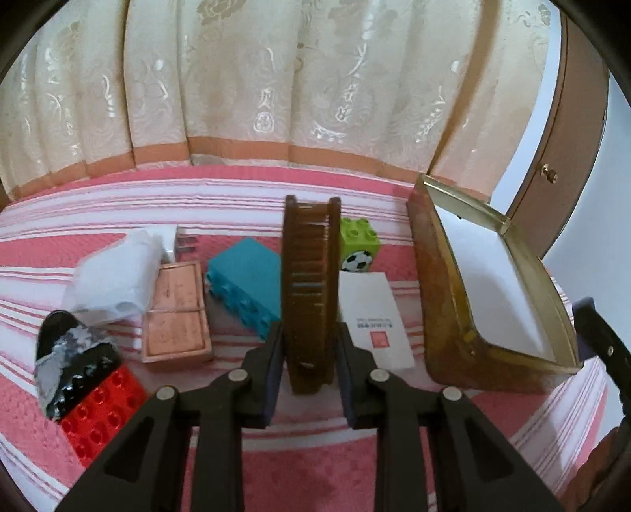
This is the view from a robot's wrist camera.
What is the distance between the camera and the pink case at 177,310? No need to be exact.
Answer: roughly 127 millimeters
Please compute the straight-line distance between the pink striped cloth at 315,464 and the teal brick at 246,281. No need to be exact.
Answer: roughly 111 millimeters
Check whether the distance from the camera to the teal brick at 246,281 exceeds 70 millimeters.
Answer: yes
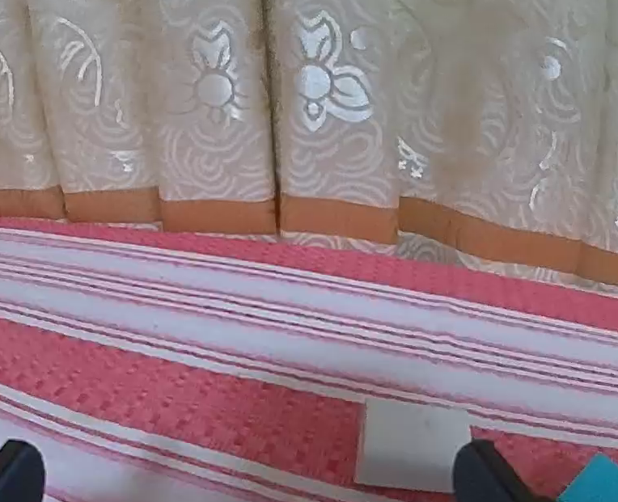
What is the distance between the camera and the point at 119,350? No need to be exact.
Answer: roughly 255 millimeters
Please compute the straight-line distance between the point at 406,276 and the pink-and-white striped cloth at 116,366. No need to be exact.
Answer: roughly 208 millimeters
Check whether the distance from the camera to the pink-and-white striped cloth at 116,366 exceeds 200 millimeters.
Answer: yes
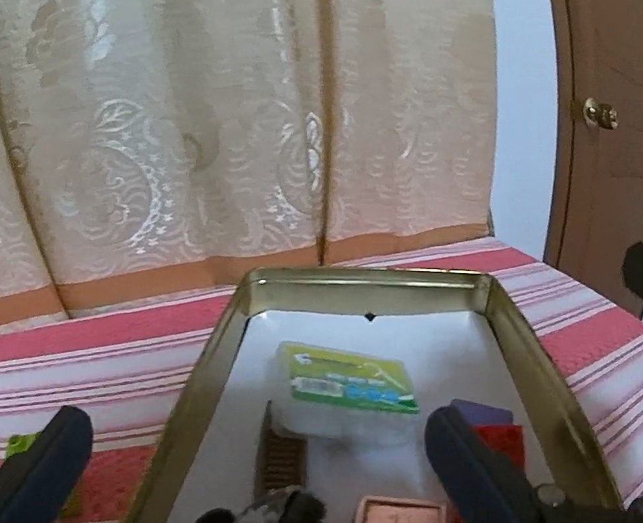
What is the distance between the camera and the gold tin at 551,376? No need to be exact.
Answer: roughly 193 millimeters
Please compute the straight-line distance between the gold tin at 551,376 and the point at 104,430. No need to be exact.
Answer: roughly 272 millimeters
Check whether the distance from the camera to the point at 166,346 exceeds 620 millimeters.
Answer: no
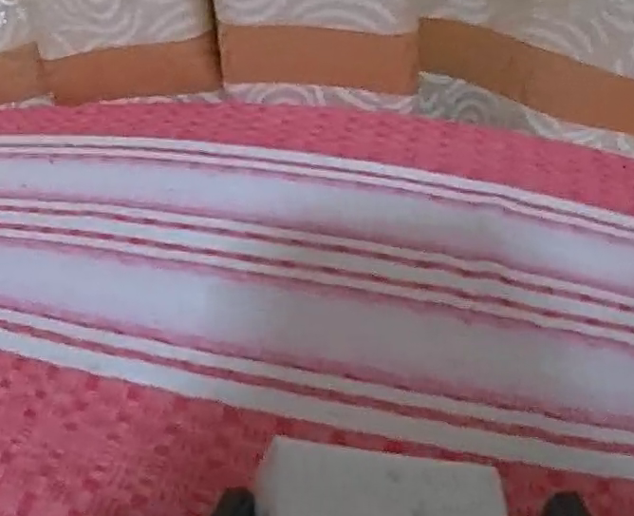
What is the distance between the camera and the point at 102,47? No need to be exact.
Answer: roughly 256 millimeters
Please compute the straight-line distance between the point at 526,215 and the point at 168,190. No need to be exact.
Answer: roughly 134 millimeters
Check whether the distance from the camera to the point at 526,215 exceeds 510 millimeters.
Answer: no
